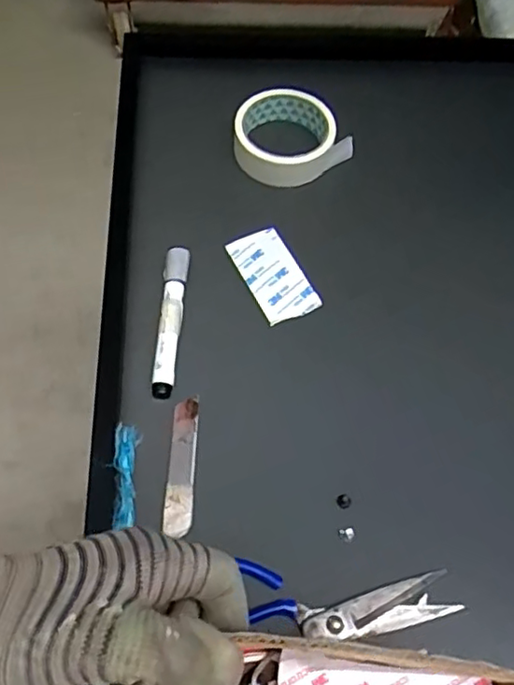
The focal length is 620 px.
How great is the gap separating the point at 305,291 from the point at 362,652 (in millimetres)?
335

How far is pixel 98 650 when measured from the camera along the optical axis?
208 millimetres

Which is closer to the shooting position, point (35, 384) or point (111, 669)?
point (111, 669)

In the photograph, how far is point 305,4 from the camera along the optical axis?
223.6cm

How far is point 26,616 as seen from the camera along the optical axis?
0.221 metres

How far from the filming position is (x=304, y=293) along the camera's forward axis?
52.4 cm

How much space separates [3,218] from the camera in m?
1.750

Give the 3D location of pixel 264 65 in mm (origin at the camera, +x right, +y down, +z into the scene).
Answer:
(9, -301, 671)

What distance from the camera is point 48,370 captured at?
59.85 inches

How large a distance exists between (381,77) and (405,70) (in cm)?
2.6

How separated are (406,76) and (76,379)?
108.6 centimetres

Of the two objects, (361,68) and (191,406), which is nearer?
(191,406)

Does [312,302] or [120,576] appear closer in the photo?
[120,576]

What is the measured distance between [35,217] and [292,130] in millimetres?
1293

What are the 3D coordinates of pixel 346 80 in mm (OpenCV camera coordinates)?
(100, -294, 694)

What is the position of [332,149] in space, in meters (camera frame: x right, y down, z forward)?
(0.070, -0.181, 0.578)

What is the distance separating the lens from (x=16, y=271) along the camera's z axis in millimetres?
1681

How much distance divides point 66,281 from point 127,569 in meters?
1.472

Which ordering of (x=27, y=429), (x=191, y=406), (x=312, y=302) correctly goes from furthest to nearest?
(x=27, y=429), (x=312, y=302), (x=191, y=406)

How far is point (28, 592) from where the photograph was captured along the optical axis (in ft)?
0.769

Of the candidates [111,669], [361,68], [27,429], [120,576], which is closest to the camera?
[111,669]

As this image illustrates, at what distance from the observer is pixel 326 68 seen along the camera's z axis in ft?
2.264

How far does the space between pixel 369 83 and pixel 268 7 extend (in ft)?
5.750
